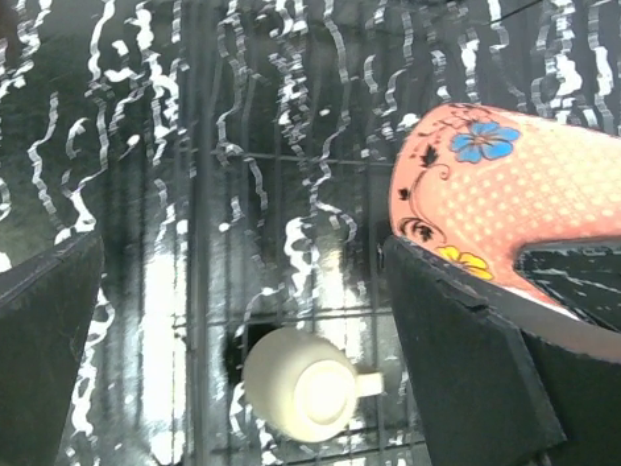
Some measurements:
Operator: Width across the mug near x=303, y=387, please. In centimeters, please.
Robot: 7.3
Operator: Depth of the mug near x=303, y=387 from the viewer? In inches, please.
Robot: 11.8
